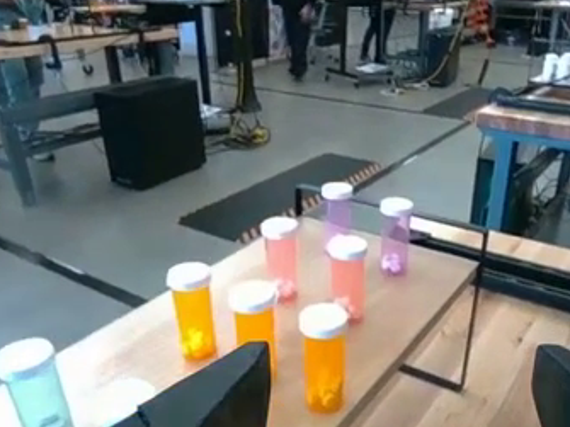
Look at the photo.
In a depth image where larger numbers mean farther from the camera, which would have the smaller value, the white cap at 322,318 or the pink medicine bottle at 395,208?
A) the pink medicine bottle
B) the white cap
B

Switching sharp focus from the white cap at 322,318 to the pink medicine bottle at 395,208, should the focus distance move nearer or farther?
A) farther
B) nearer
A

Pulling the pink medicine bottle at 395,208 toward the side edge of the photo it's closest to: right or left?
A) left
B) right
B

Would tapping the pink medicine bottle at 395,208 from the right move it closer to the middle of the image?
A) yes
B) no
A

